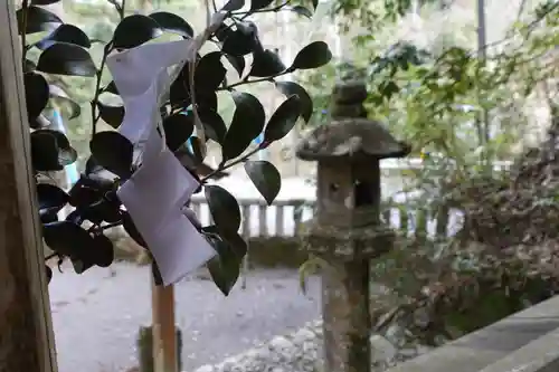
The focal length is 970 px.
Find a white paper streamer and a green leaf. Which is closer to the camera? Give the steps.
White paper streamer: pixel (158, 161), depth ≈ 86.5 cm
Green leaf: pixel (243, 124), depth ≈ 102.7 cm
Comparison: 86.5 < 102.7
Closer to the camera: white paper streamer
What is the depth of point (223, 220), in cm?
104.2
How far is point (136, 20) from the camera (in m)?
1.000
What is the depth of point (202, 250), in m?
0.864
